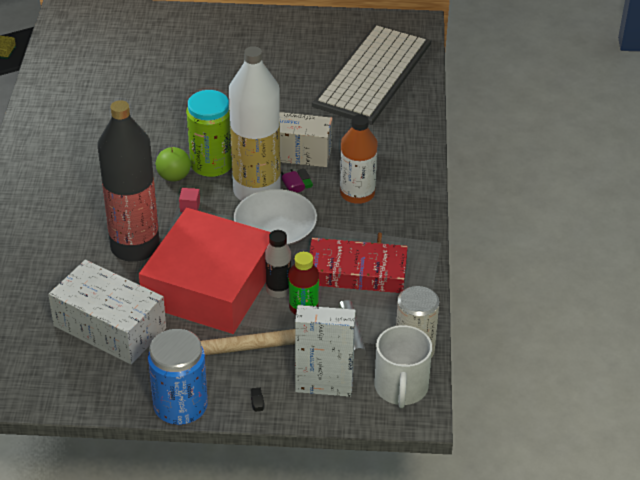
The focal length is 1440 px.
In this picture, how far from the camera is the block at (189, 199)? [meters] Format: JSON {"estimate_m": 2.59}
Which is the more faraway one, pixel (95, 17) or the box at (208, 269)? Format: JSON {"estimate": "pixel (95, 17)"}
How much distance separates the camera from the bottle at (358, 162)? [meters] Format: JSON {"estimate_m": 2.57}
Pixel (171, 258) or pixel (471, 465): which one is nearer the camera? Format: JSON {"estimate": "pixel (171, 258)"}
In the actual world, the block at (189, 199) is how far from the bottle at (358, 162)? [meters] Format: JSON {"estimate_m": 0.31}
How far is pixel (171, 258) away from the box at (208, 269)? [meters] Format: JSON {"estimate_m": 0.07}
